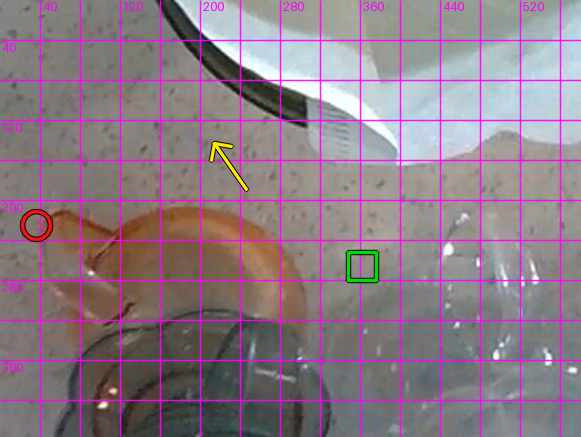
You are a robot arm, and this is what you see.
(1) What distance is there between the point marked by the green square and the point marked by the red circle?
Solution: 14.7cm
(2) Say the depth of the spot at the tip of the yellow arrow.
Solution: 34.6cm
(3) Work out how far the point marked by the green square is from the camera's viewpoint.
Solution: 38.0cm
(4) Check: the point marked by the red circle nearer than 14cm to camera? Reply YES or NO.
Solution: NO
